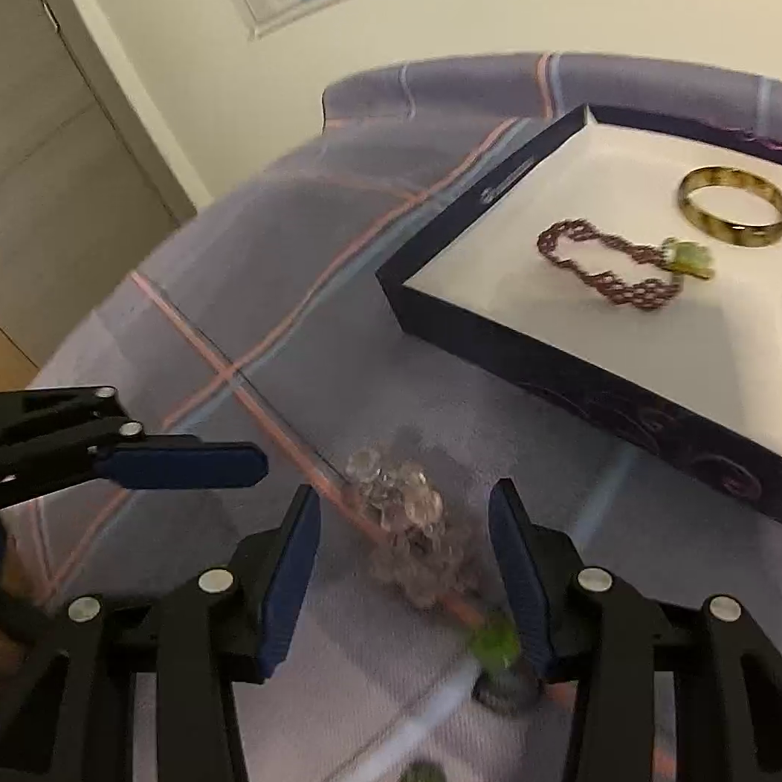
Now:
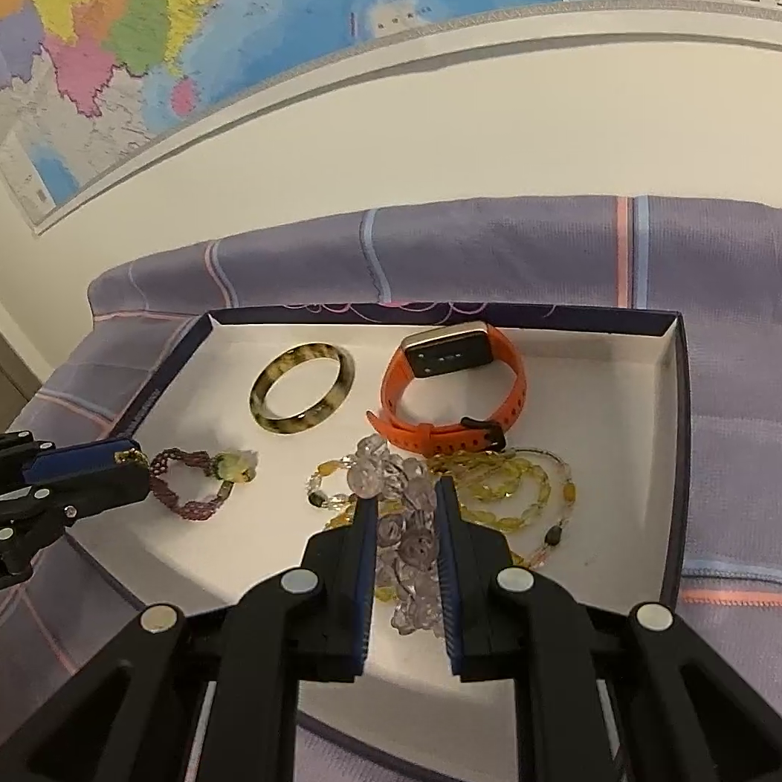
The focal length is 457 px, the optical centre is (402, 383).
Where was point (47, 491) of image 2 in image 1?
moved
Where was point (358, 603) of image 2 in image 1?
on the gripper
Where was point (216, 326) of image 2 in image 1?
[591, 123]
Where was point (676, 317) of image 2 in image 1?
out of view
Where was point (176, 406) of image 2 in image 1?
[552, 185]
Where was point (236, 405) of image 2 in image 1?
[647, 202]
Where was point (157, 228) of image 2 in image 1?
[460, 30]
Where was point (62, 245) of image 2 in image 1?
[293, 47]
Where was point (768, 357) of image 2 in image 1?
out of view
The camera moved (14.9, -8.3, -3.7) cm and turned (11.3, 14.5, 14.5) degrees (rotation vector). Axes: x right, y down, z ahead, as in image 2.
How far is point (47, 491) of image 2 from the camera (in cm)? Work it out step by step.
In image 1: it moved, so can't triangulate
Depth by eye ≈ 13.4 cm
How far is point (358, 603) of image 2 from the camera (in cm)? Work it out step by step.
In image 1: it moves with the camera, so can't triangulate
Depth by eye ≈ 7.3 cm
